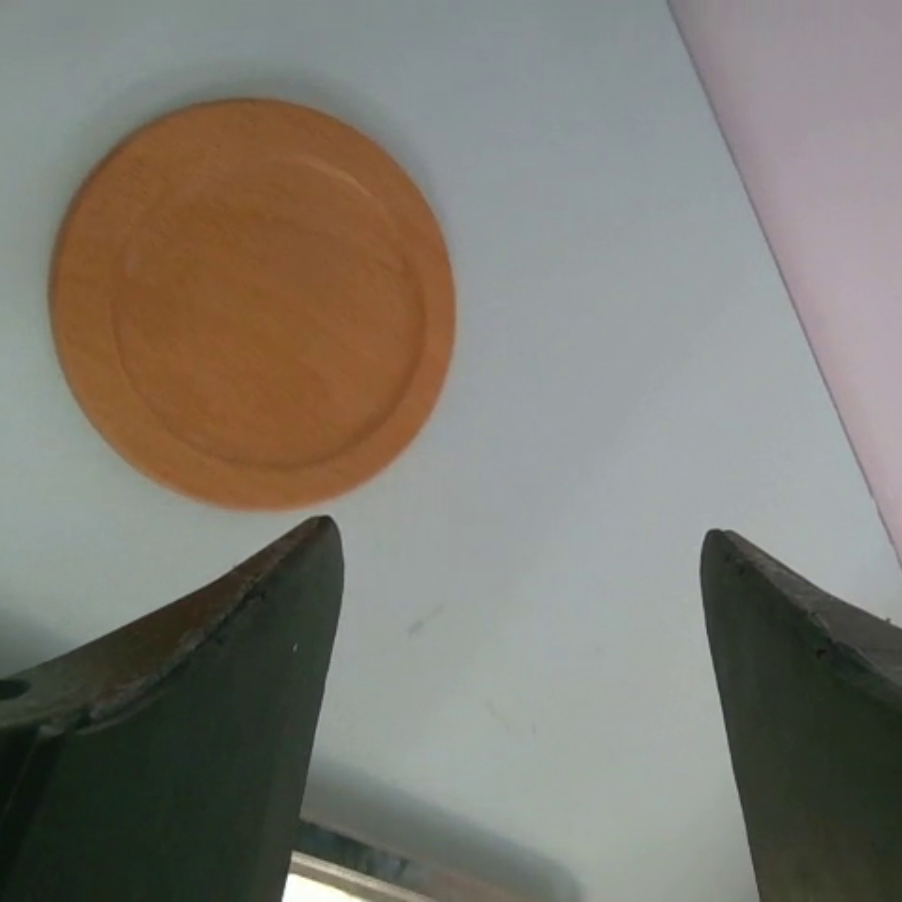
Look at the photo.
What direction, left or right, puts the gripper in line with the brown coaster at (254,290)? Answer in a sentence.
The lateral correction needed for the brown coaster is to the left.
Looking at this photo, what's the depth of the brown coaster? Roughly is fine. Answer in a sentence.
From where the picture was taken, the brown coaster is about 18 cm away.
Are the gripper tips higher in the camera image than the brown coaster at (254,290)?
No.
